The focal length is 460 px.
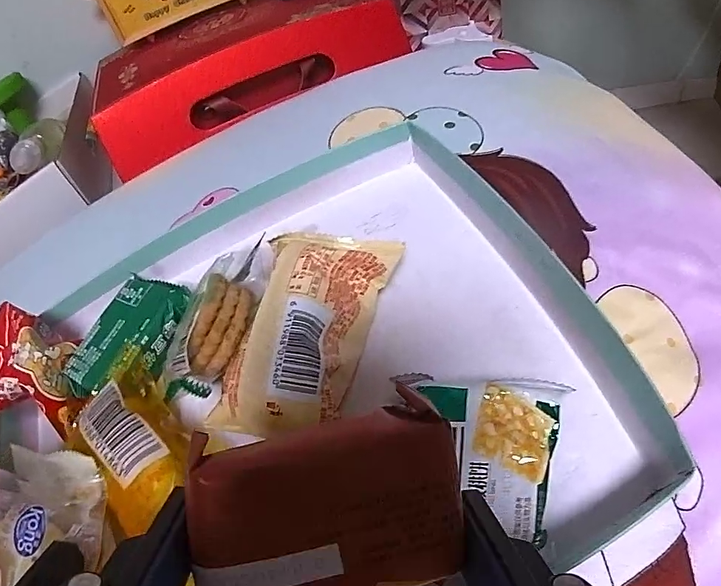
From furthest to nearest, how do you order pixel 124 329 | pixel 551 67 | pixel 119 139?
pixel 119 139
pixel 551 67
pixel 124 329

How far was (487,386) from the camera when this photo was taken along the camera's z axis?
0.15 metres

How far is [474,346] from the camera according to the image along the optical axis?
7.63 inches

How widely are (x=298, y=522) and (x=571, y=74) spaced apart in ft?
1.27

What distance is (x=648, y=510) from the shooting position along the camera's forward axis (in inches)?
4.50

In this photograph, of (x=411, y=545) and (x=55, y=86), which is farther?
(x=55, y=86)

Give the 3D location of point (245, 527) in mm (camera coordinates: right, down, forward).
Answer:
(-24, 48, 83)

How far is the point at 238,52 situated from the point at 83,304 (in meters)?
0.29

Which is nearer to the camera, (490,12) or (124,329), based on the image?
(124,329)

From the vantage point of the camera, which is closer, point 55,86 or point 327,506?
point 327,506

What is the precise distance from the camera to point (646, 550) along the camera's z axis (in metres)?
0.13

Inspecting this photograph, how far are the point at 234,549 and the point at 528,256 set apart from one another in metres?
0.17

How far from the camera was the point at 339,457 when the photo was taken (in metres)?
0.09

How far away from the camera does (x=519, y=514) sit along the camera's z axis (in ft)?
0.41

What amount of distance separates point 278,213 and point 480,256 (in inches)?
4.63

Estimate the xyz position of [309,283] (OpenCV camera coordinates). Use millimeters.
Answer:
(-20, -4, 182)

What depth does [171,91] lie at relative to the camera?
384 mm

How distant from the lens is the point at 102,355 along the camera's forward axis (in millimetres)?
198

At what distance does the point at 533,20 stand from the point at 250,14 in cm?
63.1

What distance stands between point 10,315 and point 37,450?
0.08 meters

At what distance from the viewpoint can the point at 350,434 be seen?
3.58 inches

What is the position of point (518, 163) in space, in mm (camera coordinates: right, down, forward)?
(94, -79, 253)

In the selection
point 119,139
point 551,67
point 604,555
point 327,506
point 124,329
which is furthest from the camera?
point 119,139
